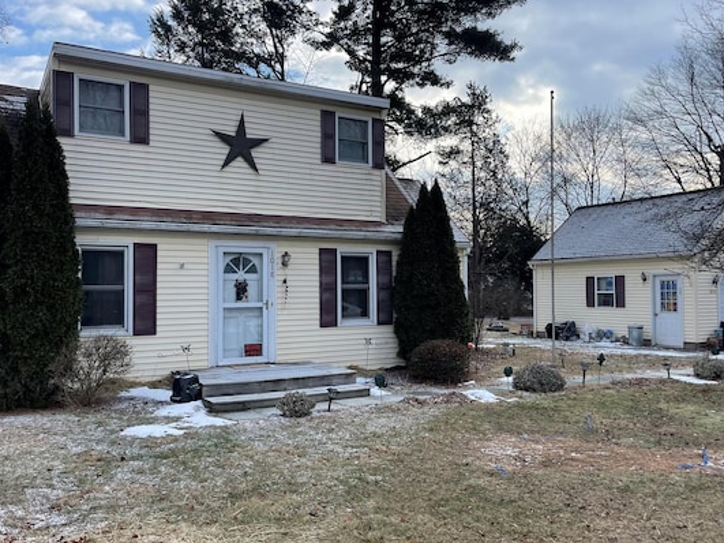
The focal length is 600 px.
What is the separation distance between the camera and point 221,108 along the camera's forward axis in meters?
10.8

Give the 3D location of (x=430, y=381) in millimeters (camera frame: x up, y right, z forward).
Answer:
(-1895, 1183, 10304)

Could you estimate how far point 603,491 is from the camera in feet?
16.0

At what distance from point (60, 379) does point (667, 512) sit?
23.5 feet

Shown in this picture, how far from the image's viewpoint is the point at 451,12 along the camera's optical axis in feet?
61.7

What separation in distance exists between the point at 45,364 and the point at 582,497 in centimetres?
676

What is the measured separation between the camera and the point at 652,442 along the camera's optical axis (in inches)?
260

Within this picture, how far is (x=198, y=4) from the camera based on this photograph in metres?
20.9

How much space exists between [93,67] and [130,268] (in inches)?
129

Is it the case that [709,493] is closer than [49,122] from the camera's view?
Yes

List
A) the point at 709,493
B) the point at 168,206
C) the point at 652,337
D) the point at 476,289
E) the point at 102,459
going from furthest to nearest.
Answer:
the point at 476,289, the point at 652,337, the point at 168,206, the point at 102,459, the point at 709,493

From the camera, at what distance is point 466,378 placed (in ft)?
34.1

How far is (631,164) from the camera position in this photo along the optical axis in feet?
104

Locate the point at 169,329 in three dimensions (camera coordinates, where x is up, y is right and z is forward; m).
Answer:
(-0.92, -3.05, 9.70)

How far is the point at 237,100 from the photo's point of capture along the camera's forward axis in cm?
1091

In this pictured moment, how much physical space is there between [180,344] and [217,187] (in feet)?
9.21

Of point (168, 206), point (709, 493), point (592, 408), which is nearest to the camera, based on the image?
point (709, 493)

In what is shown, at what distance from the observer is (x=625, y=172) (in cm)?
3218

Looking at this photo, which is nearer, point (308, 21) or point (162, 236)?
point (162, 236)

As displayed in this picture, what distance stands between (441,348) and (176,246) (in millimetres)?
4643

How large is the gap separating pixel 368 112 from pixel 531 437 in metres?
7.56

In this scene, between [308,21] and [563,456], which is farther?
[308,21]

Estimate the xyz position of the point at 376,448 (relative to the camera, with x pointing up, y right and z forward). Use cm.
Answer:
(-182, 16, 616)
